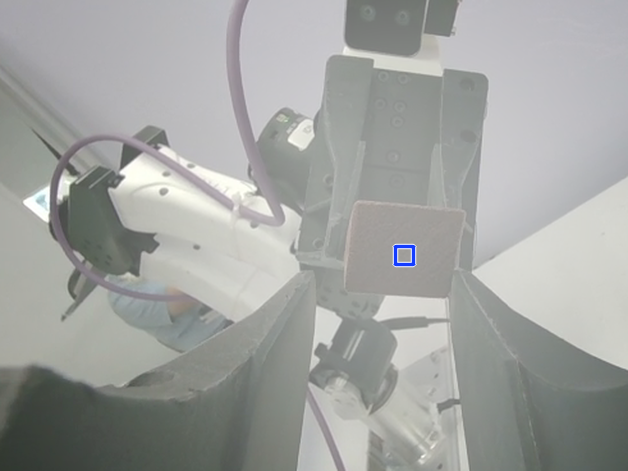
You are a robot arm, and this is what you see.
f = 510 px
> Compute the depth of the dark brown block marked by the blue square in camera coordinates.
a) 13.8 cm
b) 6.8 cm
a) 13.8 cm
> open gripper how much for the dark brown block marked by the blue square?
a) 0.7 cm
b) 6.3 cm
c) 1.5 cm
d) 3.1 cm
d) 3.1 cm
